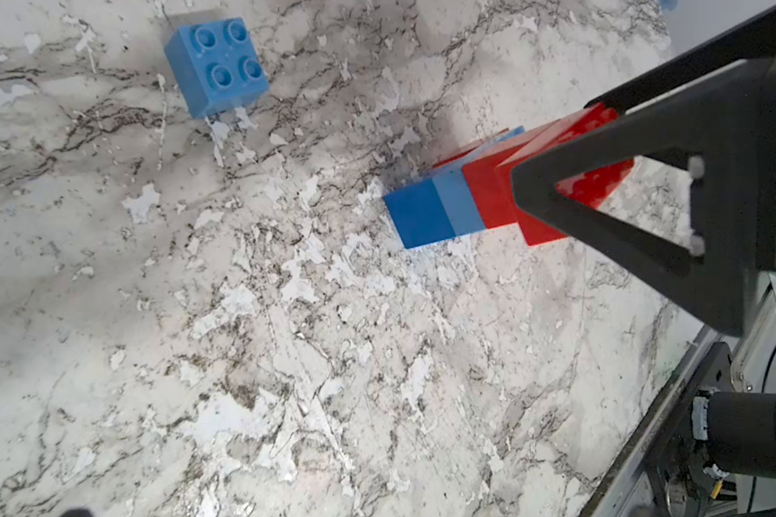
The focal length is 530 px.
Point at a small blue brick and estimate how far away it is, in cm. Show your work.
Position in the image: (210, 50)
Edge pixels: (177, 81), (254, 49)
Size in pixels = √((254 - 177)² + (81 - 49)²) = 83 px
True size ≈ 3.6 cm
Depth = focal length × true size / size in pixels = 530 × 3.6 / 83 = 23.0 cm
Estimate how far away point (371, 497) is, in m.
0.261
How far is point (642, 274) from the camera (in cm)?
15.3
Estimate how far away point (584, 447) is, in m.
0.375
